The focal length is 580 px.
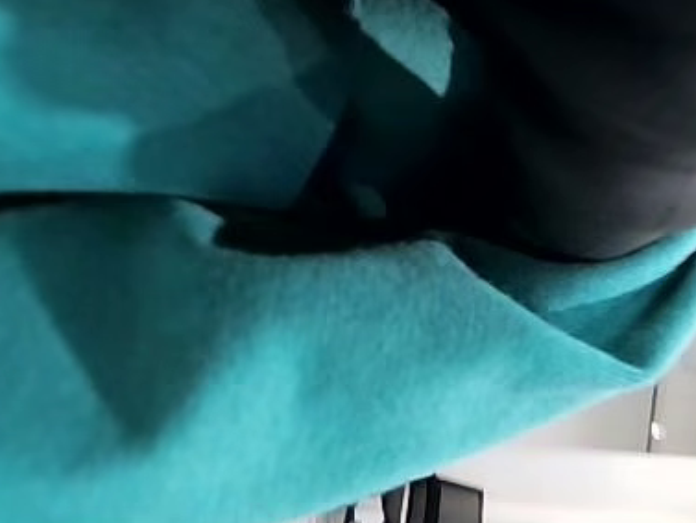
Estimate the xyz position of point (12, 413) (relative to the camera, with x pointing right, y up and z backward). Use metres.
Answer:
(-0.048, -0.022, -0.095)

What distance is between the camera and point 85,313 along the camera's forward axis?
10.1cm

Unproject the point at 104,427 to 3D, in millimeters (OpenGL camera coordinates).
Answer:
(-36, -25, -95)

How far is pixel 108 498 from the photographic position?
0.096m

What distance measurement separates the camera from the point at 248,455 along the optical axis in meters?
0.097

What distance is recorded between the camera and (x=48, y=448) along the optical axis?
0.095m

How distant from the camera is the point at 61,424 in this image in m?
0.096

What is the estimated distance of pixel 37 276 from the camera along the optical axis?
103mm

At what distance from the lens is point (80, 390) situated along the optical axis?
0.097 m

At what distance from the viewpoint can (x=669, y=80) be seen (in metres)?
0.080

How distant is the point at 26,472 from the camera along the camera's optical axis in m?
0.094

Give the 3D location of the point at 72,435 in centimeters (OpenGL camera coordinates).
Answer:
(-4.0, -2.6, -9.5)
